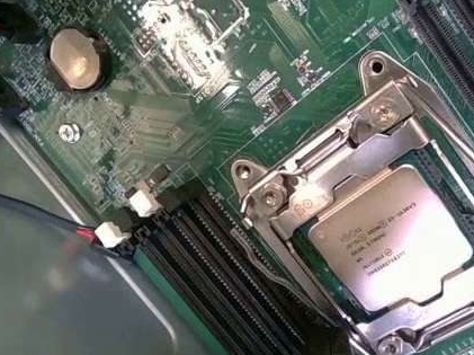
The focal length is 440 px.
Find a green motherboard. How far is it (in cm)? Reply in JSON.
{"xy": [159, 117], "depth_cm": 15.8}
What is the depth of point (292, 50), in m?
0.14
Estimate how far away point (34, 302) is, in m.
0.14
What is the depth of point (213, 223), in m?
0.16
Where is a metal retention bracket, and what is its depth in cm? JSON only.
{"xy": [383, 117], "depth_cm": 13.4}
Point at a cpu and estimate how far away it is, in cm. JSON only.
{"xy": [394, 239], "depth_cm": 14.5}
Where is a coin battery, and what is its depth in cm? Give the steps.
Pixel: (77, 59)
Endpoints: (74, 28), (74, 88)
Apparent size = 88 - 28 = 60 px
Actual size: about 2.0 cm
Distance = focal length * actual size / apparent size = 440 * 2.0 / 60 = 14.7 cm
